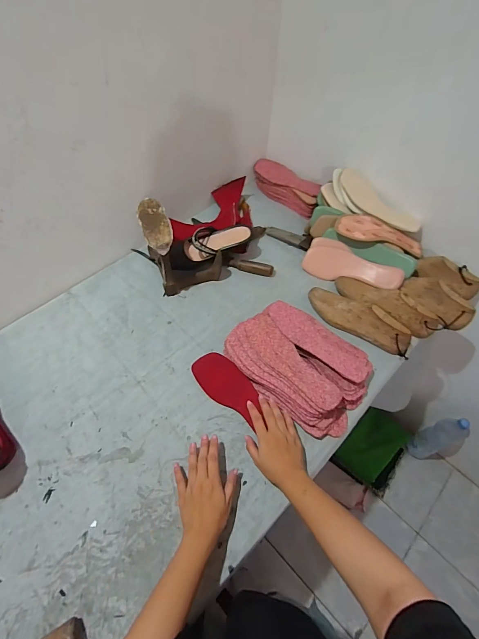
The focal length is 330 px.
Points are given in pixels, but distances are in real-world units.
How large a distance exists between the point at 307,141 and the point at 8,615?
1.186 m

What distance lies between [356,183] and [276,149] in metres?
0.311

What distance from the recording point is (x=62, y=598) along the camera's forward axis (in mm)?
489

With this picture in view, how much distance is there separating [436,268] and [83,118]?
856 millimetres

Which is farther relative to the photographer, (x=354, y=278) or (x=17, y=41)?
(x=354, y=278)

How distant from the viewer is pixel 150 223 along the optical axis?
0.690m

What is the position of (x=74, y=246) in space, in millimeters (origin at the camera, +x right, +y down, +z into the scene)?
(-380, -169, 753)

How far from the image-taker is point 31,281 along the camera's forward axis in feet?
2.383

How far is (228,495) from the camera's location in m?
0.532

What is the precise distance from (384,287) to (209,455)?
0.568 meters

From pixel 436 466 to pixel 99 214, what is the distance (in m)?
1.518

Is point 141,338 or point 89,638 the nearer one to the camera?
point 89,638

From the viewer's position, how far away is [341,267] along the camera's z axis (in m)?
0.832

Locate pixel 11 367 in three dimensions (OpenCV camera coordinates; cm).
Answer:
(-48.7, 10.2, 69.9)

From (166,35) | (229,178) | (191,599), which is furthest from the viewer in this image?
(229,178)

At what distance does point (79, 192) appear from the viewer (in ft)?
2.280

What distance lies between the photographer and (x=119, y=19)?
1.924ft

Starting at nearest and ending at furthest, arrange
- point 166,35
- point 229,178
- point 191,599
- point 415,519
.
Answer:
point 191,599 < point 166,35 < point 229,178 < point 415,519

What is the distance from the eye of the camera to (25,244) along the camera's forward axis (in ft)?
2.210

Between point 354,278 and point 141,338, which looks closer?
point 141,338

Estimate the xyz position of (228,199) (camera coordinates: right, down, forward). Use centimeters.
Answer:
(-3.3, -36.4, 99.3)

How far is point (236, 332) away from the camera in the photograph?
0.694 metres

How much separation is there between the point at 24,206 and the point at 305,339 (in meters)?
0.616
